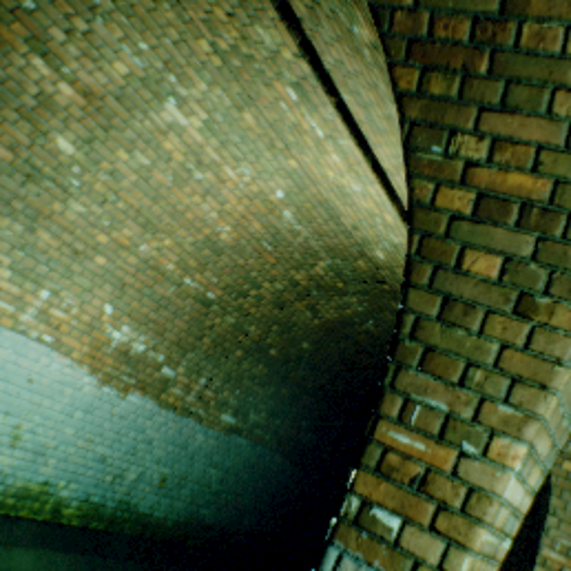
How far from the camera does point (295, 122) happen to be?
5.52 metres

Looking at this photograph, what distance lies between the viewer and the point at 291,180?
6807mm

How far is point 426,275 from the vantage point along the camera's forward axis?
2.46 m

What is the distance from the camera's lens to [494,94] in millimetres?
2335

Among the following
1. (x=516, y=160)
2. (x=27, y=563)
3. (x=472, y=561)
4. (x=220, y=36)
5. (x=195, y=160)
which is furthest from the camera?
(x=27, y=563)

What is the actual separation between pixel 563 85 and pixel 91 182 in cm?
496

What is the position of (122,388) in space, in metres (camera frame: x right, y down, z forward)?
(-1.78, 1.16, 7.99)

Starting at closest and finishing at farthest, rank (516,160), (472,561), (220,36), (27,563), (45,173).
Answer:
(472,561) < (516,160) < (220,36) < (45,173) < (27,563)

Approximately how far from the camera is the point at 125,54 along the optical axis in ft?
17.8

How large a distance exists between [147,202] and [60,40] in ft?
6.21

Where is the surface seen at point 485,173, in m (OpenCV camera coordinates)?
(0.68, -0.37, 2.37)

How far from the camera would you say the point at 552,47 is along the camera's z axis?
7.23 ft

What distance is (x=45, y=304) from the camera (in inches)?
268

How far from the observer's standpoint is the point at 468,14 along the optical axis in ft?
7.70

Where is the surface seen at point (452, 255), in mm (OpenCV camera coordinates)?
(584, -100, 2417)

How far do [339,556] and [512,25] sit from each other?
1.82 meters

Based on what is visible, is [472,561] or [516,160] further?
[516,160]

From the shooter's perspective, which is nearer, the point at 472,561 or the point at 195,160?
the point at 472,561

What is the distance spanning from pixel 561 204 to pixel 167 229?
544 cm

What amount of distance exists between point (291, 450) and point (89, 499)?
13.5 feet

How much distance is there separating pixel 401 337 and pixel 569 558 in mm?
5044

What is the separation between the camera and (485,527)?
2122mm

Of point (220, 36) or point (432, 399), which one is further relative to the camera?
point (220, 36)
